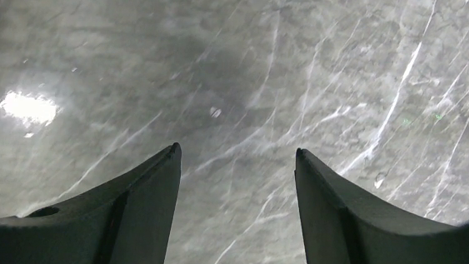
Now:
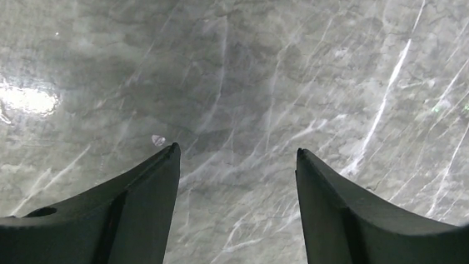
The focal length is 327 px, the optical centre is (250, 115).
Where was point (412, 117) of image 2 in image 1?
[420, 111]
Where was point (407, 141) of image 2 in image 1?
[415, 132]
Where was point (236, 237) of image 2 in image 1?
[267, 209]
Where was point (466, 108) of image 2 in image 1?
[464, 107]
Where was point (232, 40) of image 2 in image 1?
[281, 31]
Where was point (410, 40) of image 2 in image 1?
[420, 42]
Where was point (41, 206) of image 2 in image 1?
[115, 162]
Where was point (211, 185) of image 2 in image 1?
[252, 157]
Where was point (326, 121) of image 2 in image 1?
[349, 108]
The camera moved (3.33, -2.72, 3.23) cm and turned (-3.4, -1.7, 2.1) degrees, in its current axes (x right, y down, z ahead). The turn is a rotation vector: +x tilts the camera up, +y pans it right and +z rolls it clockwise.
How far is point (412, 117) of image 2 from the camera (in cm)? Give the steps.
In image 1: (420, 111)
Lens distortion: small
With the camera's turn undone = (420, 111) rotated by (3.4, 1.7, -2.1) degrees = (432, 85)
Disparity in y = 85 - 117 = -32 px
Pixels from centre = 85 - 115 = -30 px
Depth = (focal length * move down - pixels from centre * move ahead) / disparity = (327 * (-2.72) - (-30) * 3.23) / (-32) = (-889.44 - (-96.9)) / (-32) = -792.54 / (-32) = 24.8 cm
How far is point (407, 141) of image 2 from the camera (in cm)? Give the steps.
In image 1: (415, 132)
Lens distortion: small
With the camera's turn undone = (415, 132) rotated by (3.4, 1.7, -2.1) degrees = (427, 106)
Disparity in y = 106 - 141 = -35 px
Pixels from centre = 106 - 115 = -9 px
Depth = (focal length * move down - pixels from centre * move ahead) / disparity = (327 * (-2.72) - (-9) * 3.23) / (-35) = (-889.44 - (-29.07)) / (-35) = -860.37 / (-35) = 24.6 cm
